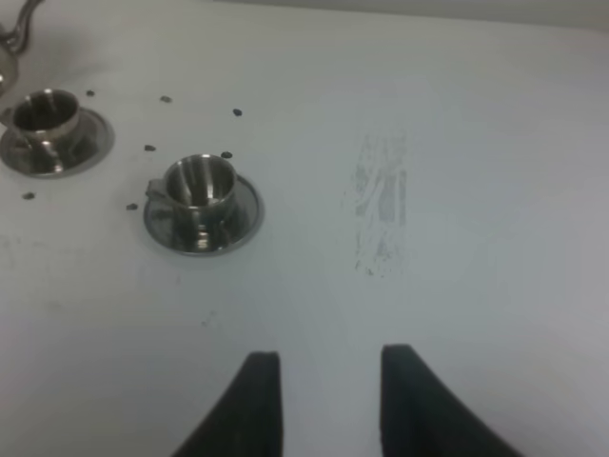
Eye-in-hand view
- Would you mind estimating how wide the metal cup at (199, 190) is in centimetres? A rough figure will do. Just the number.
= 6
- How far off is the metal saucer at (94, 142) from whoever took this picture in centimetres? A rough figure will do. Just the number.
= 54
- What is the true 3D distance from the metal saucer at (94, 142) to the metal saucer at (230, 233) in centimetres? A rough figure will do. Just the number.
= 17
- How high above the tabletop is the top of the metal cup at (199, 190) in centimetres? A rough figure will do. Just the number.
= 4
